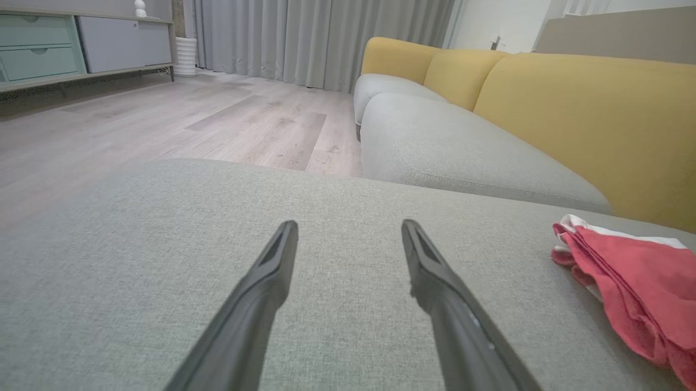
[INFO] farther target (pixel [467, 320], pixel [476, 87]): Pixel [476, 87].
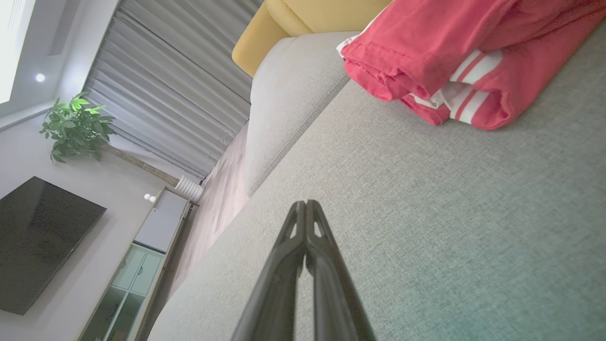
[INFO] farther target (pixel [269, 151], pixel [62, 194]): Pixel [62, 194].
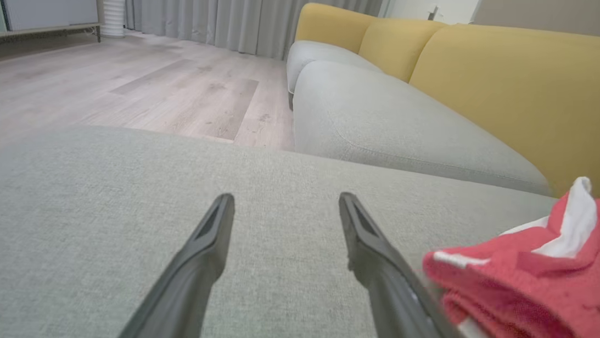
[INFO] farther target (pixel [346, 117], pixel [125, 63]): Pixel [125, 63].
